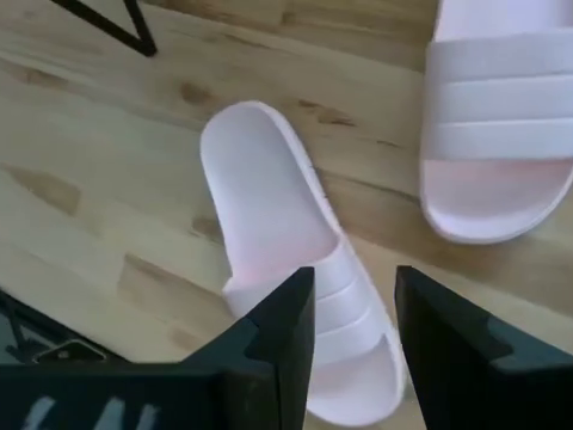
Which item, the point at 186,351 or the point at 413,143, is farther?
the point at 186,351

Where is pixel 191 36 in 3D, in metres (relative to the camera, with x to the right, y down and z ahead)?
(-0.083, -0.158, 0.354)

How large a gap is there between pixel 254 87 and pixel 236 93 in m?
0.02

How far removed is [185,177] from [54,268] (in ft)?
0.57

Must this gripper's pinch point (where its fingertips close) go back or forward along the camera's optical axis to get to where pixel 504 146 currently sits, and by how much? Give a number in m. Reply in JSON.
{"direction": "forward", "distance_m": 0.110}

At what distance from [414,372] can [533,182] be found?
22.0 centimetres

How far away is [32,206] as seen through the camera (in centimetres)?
42.1

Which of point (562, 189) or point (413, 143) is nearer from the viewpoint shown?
point (562, 189)

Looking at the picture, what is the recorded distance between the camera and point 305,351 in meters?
0.08

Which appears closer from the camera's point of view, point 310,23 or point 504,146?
point 504,146

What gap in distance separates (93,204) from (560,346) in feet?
1.35

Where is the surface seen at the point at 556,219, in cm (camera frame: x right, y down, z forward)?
(18.4, 0.3, 24.8)

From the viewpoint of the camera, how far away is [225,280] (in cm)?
34.0

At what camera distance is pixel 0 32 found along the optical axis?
0.44 metres

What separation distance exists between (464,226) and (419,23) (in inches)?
6.14

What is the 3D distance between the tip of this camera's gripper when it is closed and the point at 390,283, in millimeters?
193

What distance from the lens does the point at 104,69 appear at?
0.39 m

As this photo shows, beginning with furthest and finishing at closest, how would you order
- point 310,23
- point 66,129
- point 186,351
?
point 66,129
point 186,351
point 310,23

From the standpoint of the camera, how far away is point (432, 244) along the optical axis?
0.28 metres

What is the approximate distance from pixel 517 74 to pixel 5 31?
0.49 metres

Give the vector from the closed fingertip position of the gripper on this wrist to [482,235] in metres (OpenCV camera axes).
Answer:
(0.106, -0.005, 0.133)

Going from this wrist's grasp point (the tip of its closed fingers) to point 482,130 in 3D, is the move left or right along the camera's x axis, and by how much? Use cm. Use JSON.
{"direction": "right", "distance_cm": 9.4}

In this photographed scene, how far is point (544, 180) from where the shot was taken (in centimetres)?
24.6

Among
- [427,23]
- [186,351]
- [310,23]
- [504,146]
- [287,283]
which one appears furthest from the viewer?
[186,351]

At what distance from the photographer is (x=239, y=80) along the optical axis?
33.6 cm

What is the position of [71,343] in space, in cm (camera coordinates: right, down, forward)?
(-20.0, 12.0, 38.2)

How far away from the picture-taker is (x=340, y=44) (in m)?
0.30
